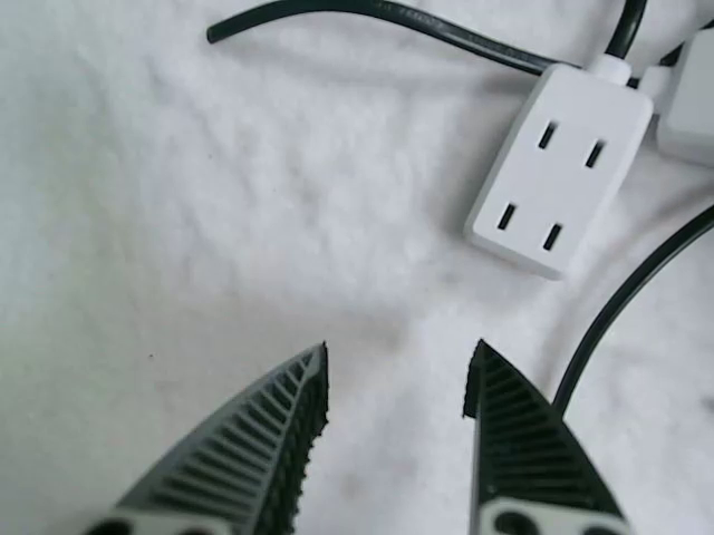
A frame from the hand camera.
**I need to know if the white outlet block at 558,177 is closer than 200 millimeters to the camera.**
yes

**What's the distance from my viewpoint to the point at 47,219?**
166 millimeters

**Estimate the distance that separates the point at 318,488 and the white outlet block at 558,177.**
113 millimeters

**Can you tell if the point at 318,488 is more than 66 millimeters away from the camera?**
yes

